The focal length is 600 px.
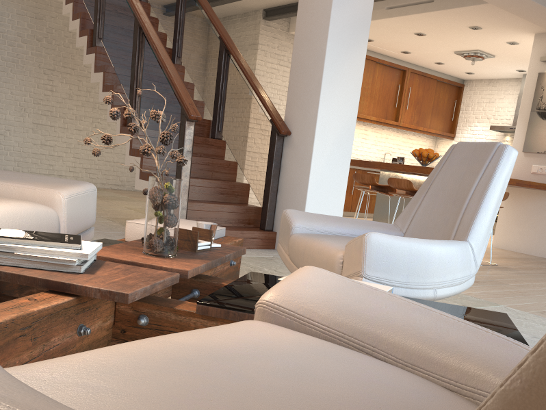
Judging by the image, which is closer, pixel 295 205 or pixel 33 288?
pixel 33 288

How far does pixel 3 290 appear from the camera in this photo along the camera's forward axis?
198cm

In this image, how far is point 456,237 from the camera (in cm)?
289

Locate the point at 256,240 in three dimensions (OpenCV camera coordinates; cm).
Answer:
(-14, 32, 529)

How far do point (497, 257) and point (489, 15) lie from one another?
2.92m

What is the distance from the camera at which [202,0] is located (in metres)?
6.49

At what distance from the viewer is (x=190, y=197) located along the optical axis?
5.42 meters

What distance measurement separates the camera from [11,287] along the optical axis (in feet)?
6.63

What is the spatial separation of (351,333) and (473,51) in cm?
925

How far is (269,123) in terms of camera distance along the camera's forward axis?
5505mm

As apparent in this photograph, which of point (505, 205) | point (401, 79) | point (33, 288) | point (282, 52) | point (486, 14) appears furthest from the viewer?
point (401, 79)

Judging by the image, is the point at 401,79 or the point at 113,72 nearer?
the point at 113,72

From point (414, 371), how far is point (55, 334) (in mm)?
924

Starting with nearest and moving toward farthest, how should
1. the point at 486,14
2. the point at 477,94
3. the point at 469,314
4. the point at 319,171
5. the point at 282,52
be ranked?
the point at 469,314 < the point at 319,171 < the point at 486,14 < the point at 282,52 < the point at 477,94

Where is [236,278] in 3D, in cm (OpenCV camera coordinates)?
(-19, 38, 311)

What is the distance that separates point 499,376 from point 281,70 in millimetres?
9475

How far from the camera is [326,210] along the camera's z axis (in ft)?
17.3

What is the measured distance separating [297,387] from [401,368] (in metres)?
0.28

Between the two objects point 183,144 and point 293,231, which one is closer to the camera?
point 293,231

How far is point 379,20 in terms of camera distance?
8.53m

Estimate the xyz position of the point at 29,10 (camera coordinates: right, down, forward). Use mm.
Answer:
(-3524, -2775, 9199)

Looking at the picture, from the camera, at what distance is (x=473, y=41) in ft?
29.5

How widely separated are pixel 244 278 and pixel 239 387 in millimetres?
1304
